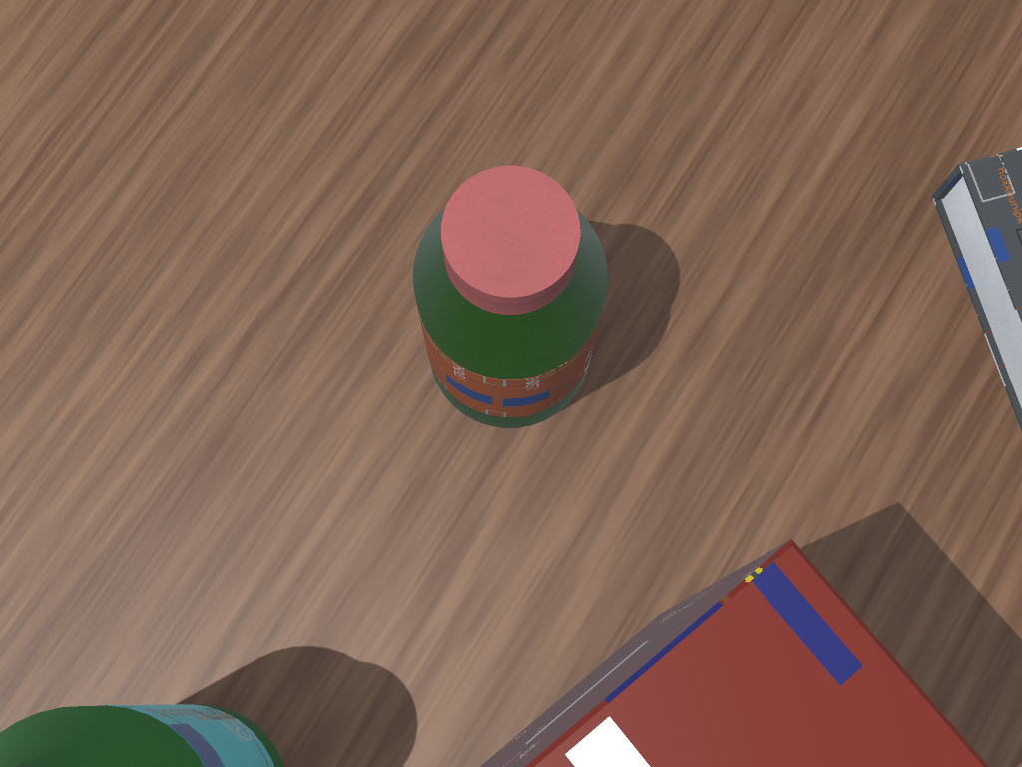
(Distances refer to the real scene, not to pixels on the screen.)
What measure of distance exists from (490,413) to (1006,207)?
6.04 inches

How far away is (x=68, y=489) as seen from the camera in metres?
0.368

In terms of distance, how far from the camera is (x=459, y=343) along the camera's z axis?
303 mm

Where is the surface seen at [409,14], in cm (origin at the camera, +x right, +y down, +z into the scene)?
(-3.1, -11.3, 40.2)

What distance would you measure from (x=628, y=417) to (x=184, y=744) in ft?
0.526

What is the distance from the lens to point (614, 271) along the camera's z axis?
383 millimetres

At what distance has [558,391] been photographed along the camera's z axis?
13.56 inches

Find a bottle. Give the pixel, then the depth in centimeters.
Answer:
(510, 297), 27.8 centimeters

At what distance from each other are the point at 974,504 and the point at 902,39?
0.143 metres

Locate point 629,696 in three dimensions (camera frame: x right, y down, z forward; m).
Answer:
(0.017, 0.044, 0.186)

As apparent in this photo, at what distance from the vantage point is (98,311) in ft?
1.246

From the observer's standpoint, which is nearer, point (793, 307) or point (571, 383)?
point (571, 383)

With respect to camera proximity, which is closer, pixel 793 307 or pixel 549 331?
pixel 549 331

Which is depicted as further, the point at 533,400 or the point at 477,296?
the point at 533,400

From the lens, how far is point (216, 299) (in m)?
0.381

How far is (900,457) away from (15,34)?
292 millimetres

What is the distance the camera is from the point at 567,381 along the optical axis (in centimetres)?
34.0

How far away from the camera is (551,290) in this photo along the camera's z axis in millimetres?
283
